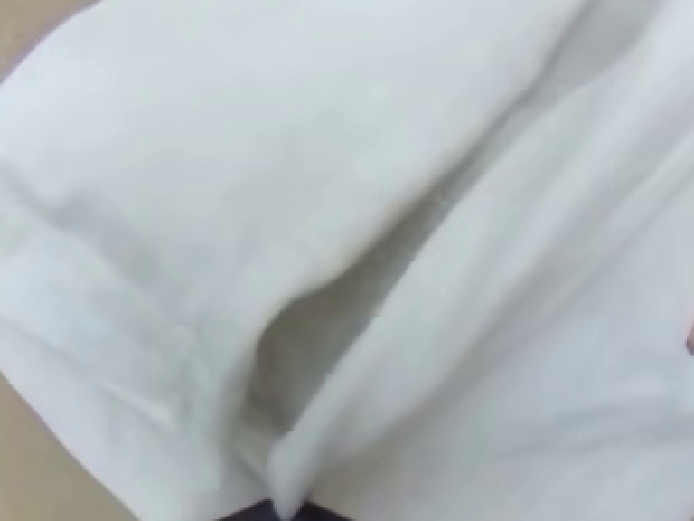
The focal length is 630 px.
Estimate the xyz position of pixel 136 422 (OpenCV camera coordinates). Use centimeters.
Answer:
(-5.8, 4.4, 16.0)

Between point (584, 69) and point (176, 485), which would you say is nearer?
point (176, 485)

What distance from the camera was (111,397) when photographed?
6.30 inches

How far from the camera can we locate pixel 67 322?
15.7 centimetres

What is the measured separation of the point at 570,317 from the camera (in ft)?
0.57

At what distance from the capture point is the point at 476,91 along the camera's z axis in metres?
0.17

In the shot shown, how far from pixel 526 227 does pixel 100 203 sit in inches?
4.59

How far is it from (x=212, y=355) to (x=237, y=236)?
33mm

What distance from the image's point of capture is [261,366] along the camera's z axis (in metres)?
0.16

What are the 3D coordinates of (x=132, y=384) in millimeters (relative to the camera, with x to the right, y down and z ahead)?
(-58, 33, 159)

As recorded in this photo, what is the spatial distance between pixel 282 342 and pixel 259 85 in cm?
7.3

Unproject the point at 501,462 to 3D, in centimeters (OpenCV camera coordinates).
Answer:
(4.5, 5.6, 16.7)

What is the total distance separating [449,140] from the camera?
0.562ft

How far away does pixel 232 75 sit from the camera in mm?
173

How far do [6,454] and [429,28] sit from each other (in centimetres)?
17.8

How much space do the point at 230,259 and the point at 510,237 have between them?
7.6 cm

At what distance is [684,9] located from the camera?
0.597 ft

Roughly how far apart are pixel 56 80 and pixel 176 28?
3.8 cm

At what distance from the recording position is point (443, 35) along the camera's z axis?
0.576ft
